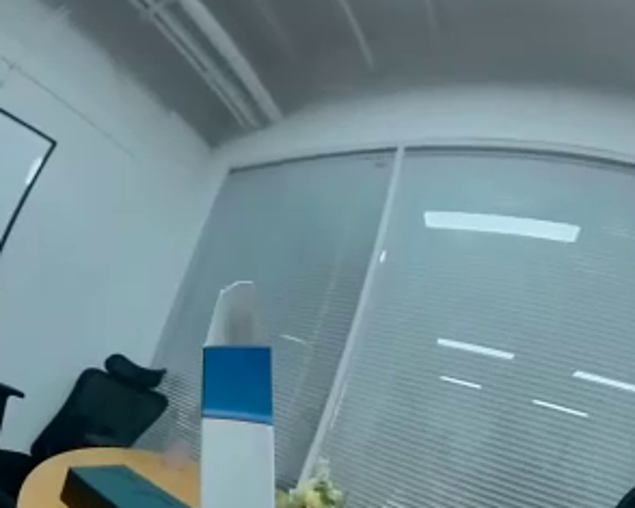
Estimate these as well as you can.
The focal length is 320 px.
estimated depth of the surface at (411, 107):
1.9 metres.
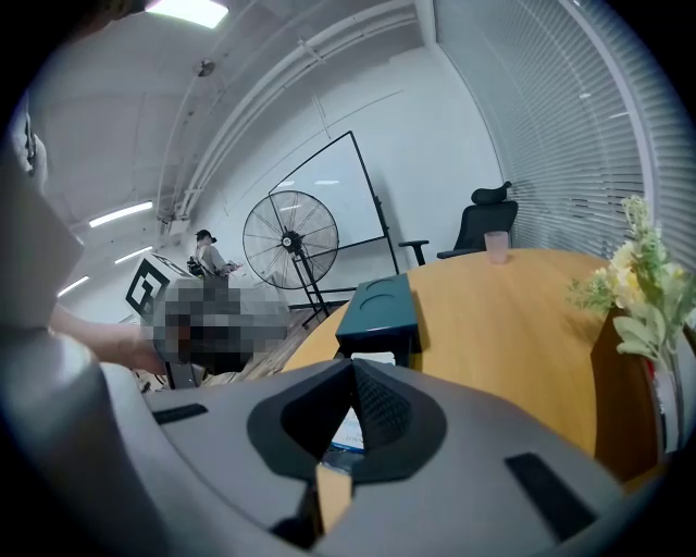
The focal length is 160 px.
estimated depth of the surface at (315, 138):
1.5 metres.
